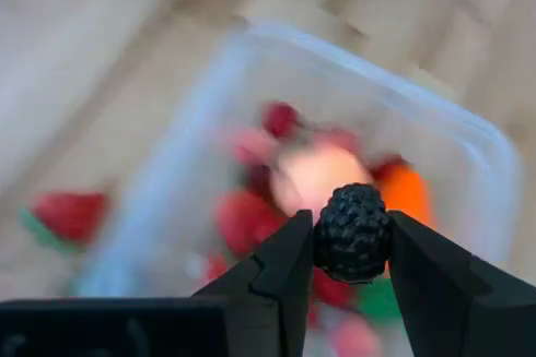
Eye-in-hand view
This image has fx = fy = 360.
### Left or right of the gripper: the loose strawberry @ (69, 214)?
left

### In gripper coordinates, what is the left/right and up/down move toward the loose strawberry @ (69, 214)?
left 14.6 centimetres, down 3.6 centimetres

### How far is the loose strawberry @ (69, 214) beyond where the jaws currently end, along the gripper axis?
7.5 centimetres

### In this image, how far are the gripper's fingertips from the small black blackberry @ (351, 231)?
1.2 centimetres

